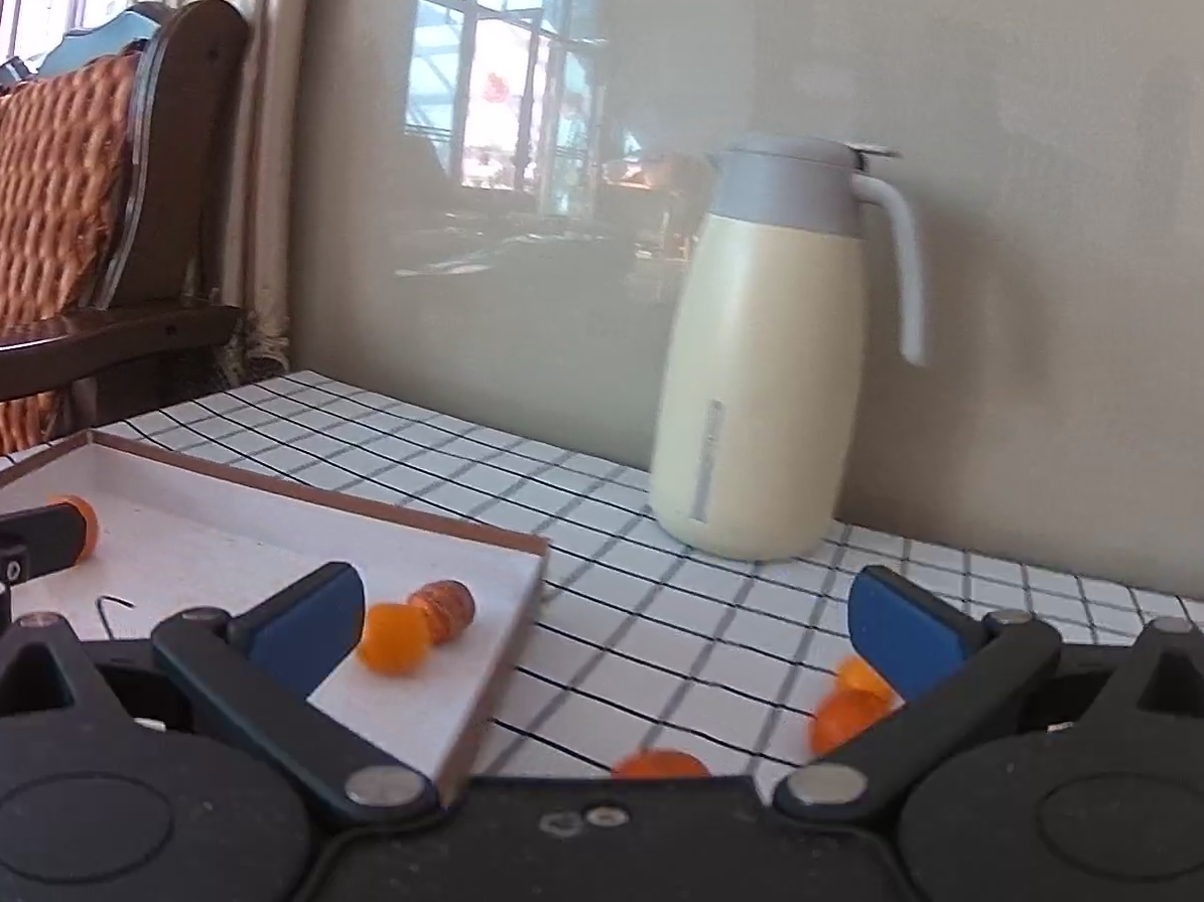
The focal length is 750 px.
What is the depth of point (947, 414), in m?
0.54
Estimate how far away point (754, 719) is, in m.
0.33
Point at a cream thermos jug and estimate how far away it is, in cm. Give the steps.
Position in the image: (764, 366)
Edges: (754, 559), (837, 142)
Size in pixels = √((837 - 754)² + (559 - 142)²) = 425 px
Actual size ≈ 27.1 cm
Depth = focal length × actual size / size in pixels = 750 × 27.1 / 425 = 47.8 cm
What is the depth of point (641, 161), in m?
0.61
